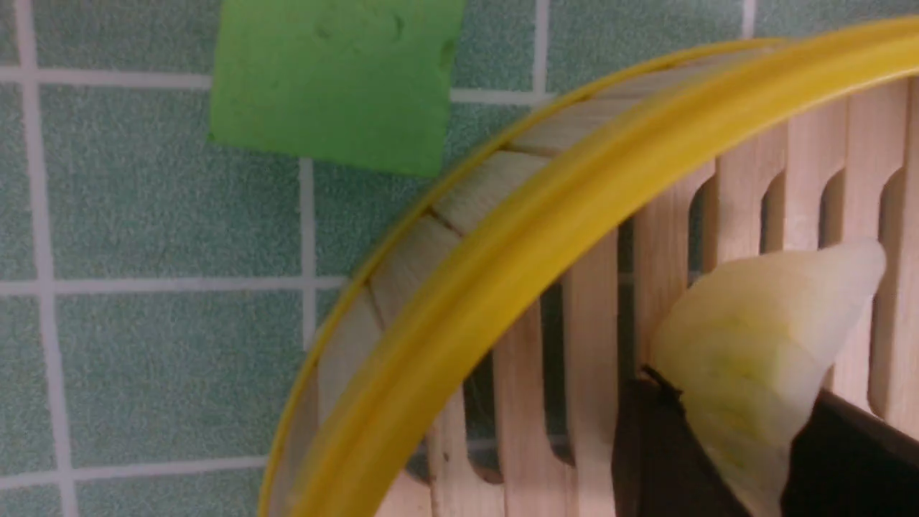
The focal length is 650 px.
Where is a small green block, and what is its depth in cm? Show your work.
Pixel: (333, 67)
Edges: (216, 56), (449, 89)
Size in pixels = sqrt((449 - 216)^2 + (89 - 56)^2) = 235 px
True size ≈ 3.5 cm
Distance from the camera = focal length * true size / size in pixels = 650 * 3.5 / 235 = 9.7 cm
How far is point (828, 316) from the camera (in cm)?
10.4
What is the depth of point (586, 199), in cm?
7.9
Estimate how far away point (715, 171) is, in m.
0.124
